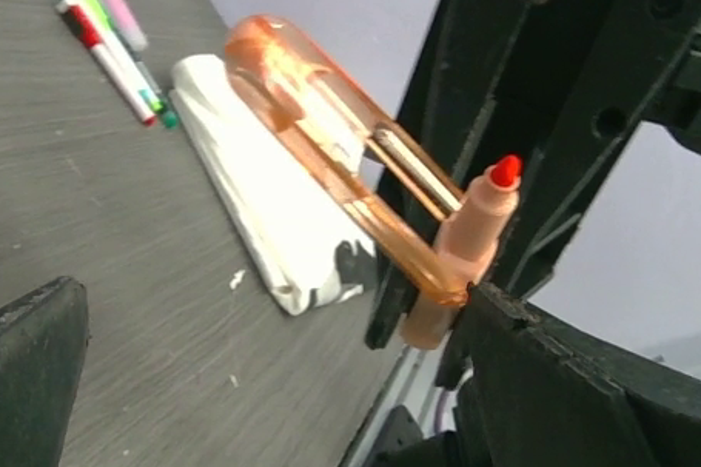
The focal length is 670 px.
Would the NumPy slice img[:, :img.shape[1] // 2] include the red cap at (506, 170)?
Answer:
no
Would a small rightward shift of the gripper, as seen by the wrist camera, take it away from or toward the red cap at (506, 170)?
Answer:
toward
